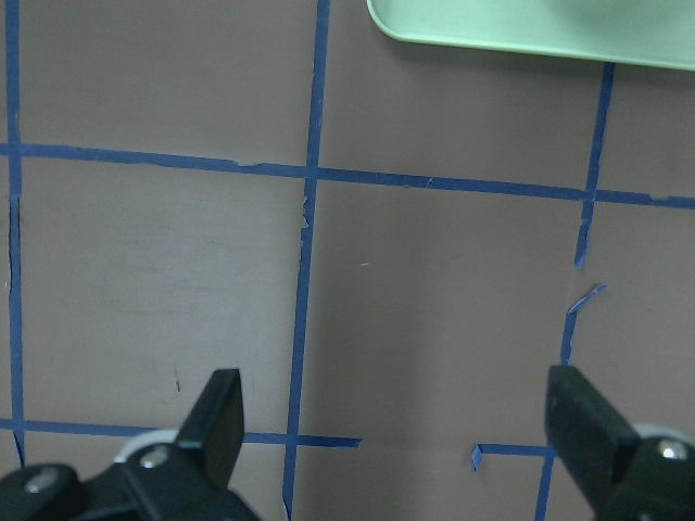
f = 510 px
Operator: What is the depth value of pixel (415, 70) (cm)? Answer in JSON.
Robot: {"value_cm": 41.3}
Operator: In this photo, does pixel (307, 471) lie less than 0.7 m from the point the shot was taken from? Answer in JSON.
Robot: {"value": true}
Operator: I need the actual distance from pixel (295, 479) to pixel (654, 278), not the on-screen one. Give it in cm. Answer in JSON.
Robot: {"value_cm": 37.0}
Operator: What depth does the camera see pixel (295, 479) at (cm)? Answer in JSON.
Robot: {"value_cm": 46.4}
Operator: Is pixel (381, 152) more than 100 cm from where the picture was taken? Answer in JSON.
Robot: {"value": false}
